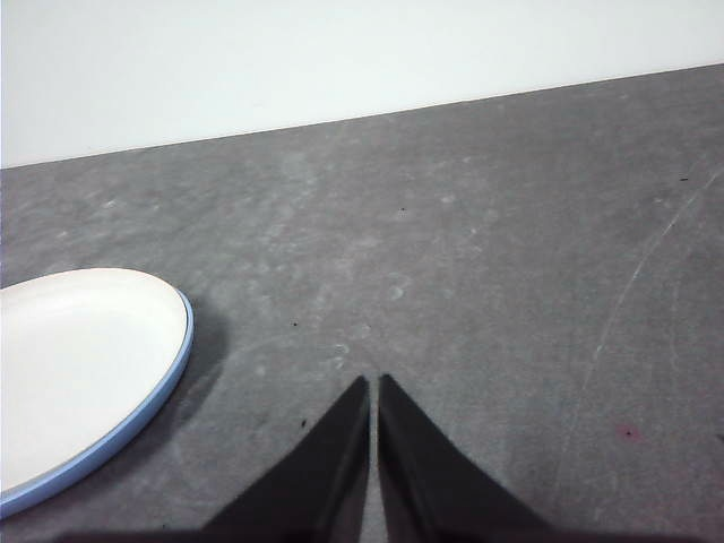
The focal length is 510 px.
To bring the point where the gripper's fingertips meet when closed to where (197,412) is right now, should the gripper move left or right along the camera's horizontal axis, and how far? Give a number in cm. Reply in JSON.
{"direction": "left", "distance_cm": 10.2}

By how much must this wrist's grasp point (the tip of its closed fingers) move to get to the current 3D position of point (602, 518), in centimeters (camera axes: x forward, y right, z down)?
(8.3, 9.2, 7.1)

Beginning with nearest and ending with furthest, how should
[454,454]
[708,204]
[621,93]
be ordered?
[454,454] → [708,204] → [621,93]

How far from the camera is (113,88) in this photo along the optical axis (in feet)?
2.424

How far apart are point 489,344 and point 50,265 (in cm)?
44.2

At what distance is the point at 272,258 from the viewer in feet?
1.424

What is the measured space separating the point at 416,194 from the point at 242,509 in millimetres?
432

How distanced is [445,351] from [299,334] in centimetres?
10.0

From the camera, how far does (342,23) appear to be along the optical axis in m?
0.654

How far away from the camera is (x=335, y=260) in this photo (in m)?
0.411

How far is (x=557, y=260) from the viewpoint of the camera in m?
0.355

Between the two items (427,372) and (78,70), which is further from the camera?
(78,70)

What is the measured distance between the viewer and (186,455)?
0.273 m

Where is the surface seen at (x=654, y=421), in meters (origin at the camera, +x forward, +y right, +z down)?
(0.238, 0.131, 0.070)

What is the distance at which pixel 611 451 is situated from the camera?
0.752 ft

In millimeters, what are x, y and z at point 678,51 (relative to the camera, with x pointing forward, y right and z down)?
(626, 376, -268)

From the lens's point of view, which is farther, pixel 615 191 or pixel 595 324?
pixel 615 191

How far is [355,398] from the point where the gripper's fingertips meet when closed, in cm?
1.7

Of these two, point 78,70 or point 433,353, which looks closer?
point 433,353

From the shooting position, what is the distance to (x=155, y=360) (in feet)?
1.086

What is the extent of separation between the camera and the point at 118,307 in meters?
0.386

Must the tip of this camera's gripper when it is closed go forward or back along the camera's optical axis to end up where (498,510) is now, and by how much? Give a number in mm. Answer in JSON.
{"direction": "back", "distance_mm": 53}

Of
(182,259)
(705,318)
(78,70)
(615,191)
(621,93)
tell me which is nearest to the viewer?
(705,318)

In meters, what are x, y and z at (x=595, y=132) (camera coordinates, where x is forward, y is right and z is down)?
(0.522, 0.228, -0.140)

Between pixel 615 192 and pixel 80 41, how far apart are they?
0.710 m

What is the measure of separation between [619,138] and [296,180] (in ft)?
1.094

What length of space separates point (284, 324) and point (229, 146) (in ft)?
1.465
